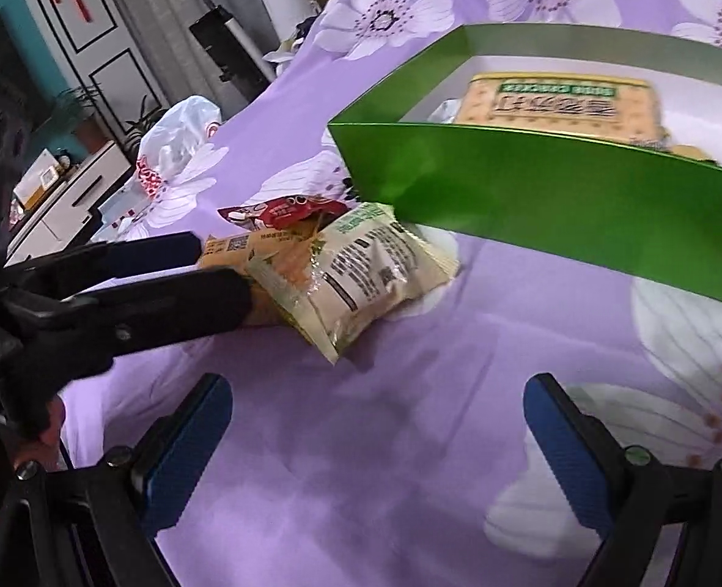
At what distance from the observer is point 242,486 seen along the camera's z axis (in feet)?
0.484

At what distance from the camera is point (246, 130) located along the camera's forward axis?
43.4 centimetres

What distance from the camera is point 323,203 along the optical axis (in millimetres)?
242

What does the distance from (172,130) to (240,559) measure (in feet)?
2.740

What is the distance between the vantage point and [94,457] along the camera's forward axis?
0.183 m

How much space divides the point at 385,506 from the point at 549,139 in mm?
155

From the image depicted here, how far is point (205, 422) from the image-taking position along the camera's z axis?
3.67 inches

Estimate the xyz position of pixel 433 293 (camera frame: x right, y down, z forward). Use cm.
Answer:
(3.7, 0.0, 18.7)

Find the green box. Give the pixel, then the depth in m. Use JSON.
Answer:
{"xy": [593, 203], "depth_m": 0.134}

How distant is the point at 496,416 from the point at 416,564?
0.214 feet

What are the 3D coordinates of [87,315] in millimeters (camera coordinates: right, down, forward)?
(-63, 6, 70)

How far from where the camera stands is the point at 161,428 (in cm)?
8.1

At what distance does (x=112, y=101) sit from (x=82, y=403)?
2.320m

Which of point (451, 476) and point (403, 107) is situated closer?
point (451, 476)

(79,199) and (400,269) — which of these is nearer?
(400,269)

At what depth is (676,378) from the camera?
0.110 metres

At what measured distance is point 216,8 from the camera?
3.168 ft

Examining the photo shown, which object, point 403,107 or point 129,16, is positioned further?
point 129,16
